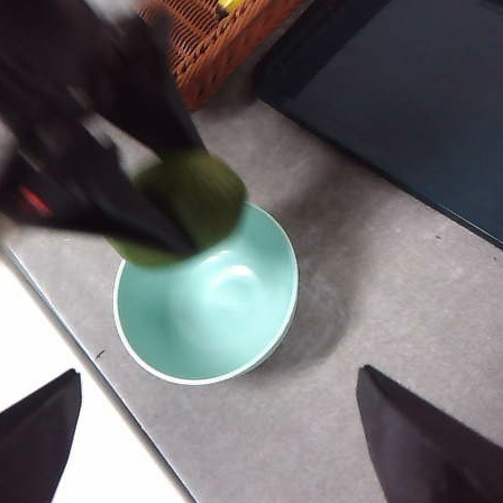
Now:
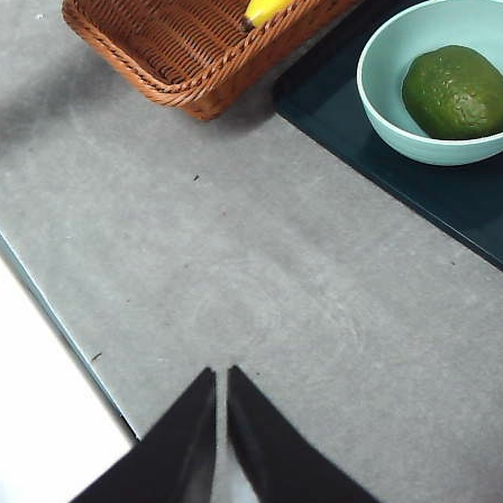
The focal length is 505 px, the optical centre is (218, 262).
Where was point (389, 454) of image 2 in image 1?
hidden
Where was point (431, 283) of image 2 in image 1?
[417, 259]
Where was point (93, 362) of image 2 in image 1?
[97, 359]
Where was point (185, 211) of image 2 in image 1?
hidden
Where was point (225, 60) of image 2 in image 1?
[197, 52]
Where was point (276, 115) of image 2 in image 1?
[258, 101]
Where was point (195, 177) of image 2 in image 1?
hidden
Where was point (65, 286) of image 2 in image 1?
[67, 288]
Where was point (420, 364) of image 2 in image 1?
[408, 340]
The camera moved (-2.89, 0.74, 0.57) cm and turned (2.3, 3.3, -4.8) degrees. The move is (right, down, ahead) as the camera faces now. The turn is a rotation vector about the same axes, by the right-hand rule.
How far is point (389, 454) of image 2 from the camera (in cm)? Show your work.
Same point in image 1: hidden, so can't triangulate
Depth ≈ 28.9 cm
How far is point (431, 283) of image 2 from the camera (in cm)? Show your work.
Same point in image 1: (417, 259)
Lens distortion: small
Without the rotation = (417, 259) rotated by (-2.3, -3.3, 4.8) degrees = (383, 294)
Disparity in x = 383 - 431 = -48 px
Pixels from centre = 383 - 218 = 165 px
Depth = (focal length * move right - pixels from centre * move ahead) / disparity = (505 * (-2.89) - 165 * 0.57) / (-48) = (-1459.45 - 94.05) / (-48) = -1553.5 / (-48) = 32.4 cm
